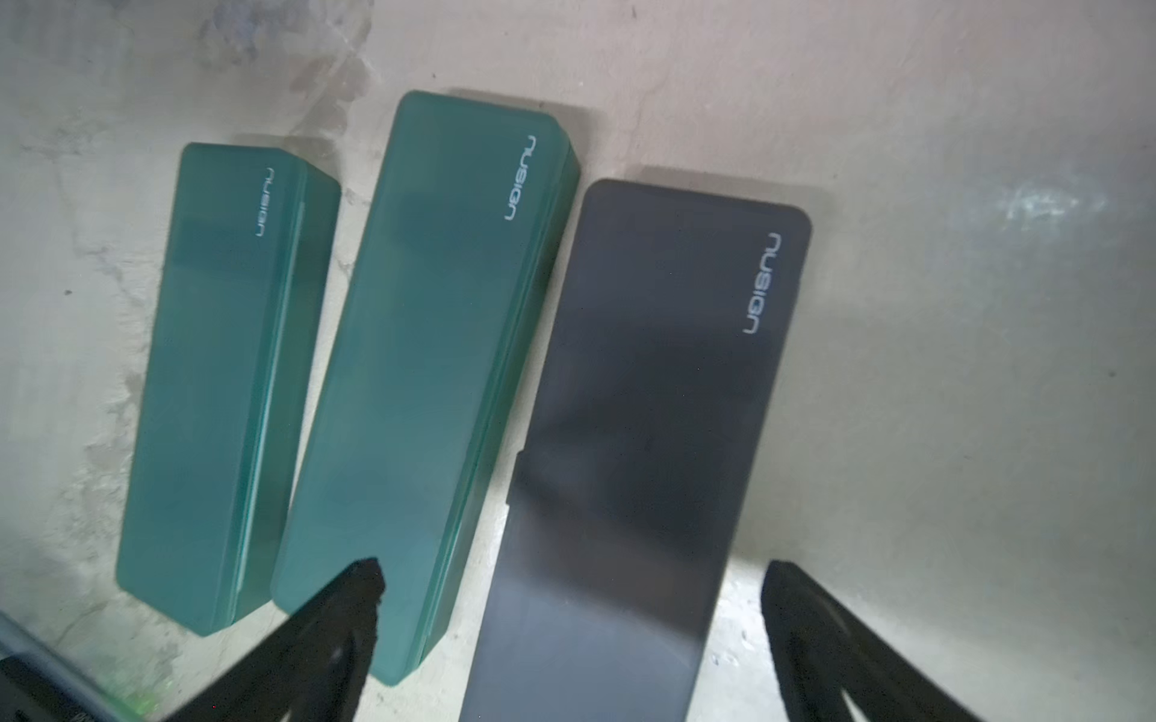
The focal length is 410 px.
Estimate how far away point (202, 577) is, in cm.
17.4
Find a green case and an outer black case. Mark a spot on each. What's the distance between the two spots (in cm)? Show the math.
Green case: at (254, 206), depth: about 17.4 cm
Outer black case: at (628, 487), depth: about 12.7 cm
Gap across the image: about 18.3 cm
Depth gap = 17.4 - 12.7 = 4.7 cm
Straight-line distance = sqrt(gap across the image^2 + depth gap^2) = sqrt(18.3^2 + 4.7^2) = 18.9 cm
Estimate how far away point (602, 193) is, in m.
0.132
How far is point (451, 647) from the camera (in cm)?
17.0
